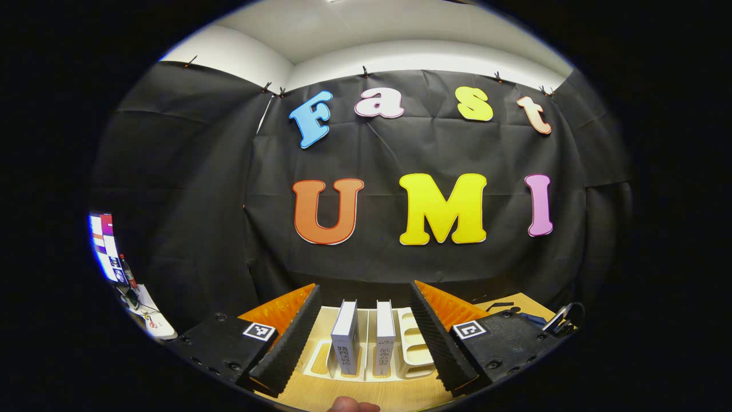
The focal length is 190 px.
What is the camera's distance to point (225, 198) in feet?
1.89

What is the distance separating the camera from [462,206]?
564mm

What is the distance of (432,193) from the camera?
0.58 m

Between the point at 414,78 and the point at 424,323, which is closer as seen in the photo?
the point at 424,323

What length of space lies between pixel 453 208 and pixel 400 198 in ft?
0.62

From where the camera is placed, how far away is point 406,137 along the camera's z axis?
61.4 centimetres

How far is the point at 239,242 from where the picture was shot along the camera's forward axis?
625mm

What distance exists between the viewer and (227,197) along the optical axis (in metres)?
0.58

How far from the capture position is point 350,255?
62.9 centimetres

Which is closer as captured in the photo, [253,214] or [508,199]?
[508,199]

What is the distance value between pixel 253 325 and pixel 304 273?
65.6 cm

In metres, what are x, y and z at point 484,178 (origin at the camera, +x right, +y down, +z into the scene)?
(0.432, -0.126, 0.552)

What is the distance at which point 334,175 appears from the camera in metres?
0.66

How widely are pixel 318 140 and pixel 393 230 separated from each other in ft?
1.65

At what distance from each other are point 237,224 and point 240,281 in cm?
28.9

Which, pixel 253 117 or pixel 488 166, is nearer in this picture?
pixel 488 166

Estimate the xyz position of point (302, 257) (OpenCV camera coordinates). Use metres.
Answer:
(-0.244, 0.217, 0.653)

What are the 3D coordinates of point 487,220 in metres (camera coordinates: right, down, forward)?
(0.441, 0.049, 0.549)

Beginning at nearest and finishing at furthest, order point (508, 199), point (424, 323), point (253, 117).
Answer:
point (424, 323), point (508, 199), point (253, 117)

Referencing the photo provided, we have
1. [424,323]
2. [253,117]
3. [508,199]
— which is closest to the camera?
[424,323]

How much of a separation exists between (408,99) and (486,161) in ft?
1.40

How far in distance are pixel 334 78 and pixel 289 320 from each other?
1074 millimetres

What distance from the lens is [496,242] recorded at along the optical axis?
0.55 m
